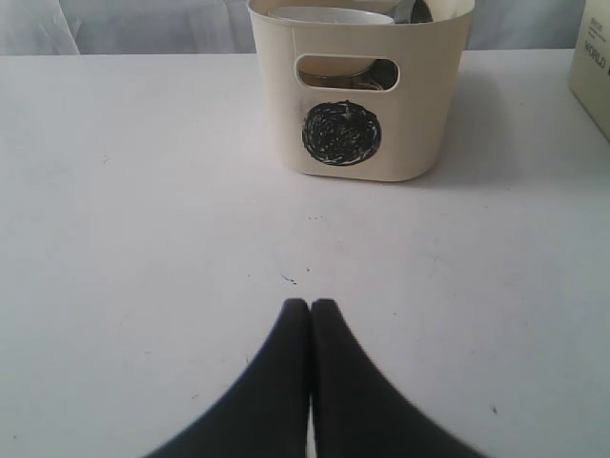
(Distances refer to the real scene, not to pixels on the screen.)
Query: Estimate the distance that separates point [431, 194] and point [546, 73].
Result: They're about 30.7 cm apart.
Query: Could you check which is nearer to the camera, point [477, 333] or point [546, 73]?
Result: It looks like point [477, 333] is nearer.
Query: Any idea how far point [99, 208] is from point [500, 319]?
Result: Approximately 33.0 cm.
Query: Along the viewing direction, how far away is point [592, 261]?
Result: 33.7 cm from the camera.
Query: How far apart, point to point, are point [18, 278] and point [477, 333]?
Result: 32.2 cm
